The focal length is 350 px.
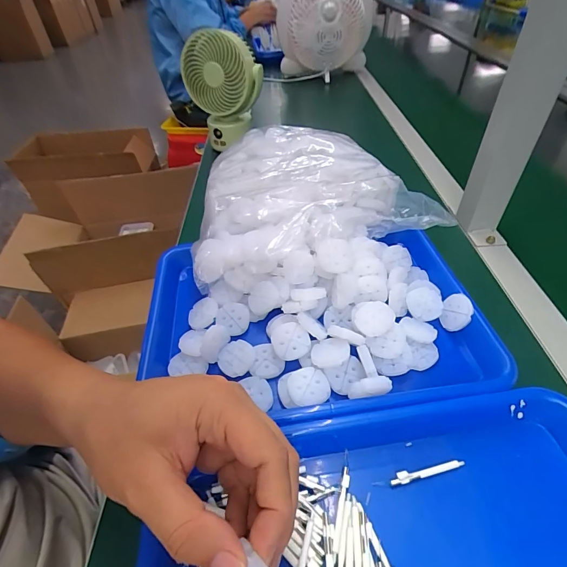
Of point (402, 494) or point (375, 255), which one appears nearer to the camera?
point (402, 494)

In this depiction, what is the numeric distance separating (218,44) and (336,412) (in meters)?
0.57

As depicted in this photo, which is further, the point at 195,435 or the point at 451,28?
the point at 451,28

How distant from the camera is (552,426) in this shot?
0.906 ft

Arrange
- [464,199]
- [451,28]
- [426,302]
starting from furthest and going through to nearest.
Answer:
1. [451,28]
2. [464,199]
3. [426,302]

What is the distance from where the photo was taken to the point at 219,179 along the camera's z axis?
19.03 inches

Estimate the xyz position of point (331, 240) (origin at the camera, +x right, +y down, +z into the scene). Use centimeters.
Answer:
(5.1, -4.5, 36.4)

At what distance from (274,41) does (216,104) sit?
0.71 meters

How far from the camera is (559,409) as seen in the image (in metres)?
0.27

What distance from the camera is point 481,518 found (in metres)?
0.25

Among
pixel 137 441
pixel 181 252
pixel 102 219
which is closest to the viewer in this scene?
pixel 137 441

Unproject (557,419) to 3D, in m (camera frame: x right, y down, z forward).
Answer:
(0.215, 0.107, 0.274)

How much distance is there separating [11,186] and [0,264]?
3.062ft

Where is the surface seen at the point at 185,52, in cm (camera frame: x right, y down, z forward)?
(-16.3, -38.4, 58.1)

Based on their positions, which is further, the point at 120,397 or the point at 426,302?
the point at 426,302

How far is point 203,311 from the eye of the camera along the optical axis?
377mm

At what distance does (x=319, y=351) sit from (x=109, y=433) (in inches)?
7.41

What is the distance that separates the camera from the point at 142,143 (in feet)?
4.39

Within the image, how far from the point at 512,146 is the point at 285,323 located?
34.9 cm

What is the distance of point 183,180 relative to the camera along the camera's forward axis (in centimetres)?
107.2

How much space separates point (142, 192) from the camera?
112.7cm

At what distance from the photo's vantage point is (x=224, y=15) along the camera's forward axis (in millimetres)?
1277

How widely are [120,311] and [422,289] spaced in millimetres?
834
